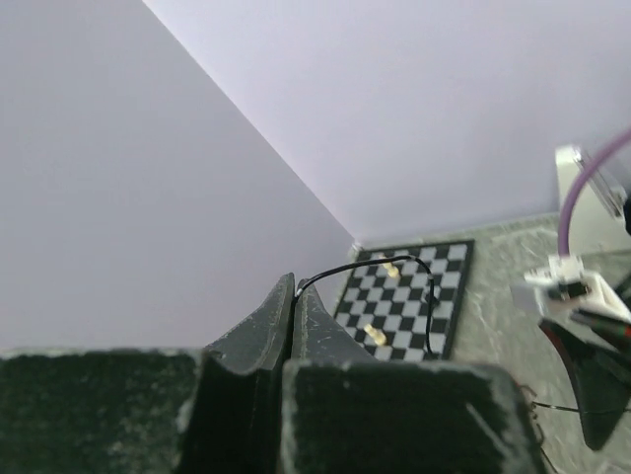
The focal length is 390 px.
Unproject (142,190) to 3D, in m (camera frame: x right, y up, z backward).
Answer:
(-0.307, 0.088, -0.688)

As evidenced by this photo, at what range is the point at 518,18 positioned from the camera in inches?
22.29

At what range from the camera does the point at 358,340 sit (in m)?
0.852

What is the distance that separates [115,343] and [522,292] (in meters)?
0.595

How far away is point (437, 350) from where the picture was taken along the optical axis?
71.7 centimetres

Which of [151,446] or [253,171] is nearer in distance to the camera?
[151,446]

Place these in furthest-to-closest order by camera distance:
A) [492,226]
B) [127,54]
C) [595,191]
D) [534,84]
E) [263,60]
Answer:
[492,226], [263,60], [127,54], [534,84], [595,191]

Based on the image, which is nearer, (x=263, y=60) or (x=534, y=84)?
(x=534, y=84)

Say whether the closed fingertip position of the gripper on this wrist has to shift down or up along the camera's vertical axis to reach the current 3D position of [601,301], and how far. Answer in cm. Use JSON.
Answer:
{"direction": "down", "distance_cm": 3.0}

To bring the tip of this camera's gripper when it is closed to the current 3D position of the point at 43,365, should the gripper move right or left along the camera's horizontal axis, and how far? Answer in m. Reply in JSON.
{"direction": "left", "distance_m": 0.018}

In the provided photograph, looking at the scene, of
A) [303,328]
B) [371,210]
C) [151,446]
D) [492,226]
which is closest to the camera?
[151,446]

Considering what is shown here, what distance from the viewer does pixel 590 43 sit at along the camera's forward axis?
0.562m

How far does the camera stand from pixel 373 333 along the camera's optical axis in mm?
807

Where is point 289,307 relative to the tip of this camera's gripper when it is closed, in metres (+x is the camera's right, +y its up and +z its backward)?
(-0.001, -0.001, 0.041)

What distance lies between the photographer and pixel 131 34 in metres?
0.710

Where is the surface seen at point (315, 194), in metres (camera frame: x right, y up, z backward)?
(0.002, 0.120, -1.027)

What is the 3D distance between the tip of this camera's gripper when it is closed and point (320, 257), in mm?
860

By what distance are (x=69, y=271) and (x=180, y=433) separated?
657mm

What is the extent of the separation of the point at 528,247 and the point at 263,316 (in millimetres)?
788

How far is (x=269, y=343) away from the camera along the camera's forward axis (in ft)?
0.274

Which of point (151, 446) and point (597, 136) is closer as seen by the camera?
point (151, 446)

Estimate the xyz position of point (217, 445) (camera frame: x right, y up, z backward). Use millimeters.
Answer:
(-11, -24, -44)

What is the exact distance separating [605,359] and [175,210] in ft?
2.211

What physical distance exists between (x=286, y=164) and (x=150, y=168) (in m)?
0.352

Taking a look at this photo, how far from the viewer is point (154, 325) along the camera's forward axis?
0.672 m

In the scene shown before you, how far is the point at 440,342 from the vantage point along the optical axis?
72.4 cm

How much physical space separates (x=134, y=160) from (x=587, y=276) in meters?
0.679
